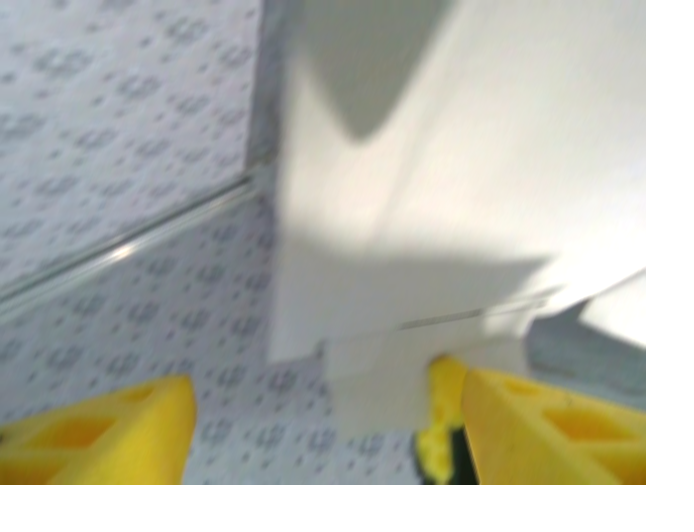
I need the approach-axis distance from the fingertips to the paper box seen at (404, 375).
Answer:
3.9 inches.
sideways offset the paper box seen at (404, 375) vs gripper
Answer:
Right: 1.7 inches.
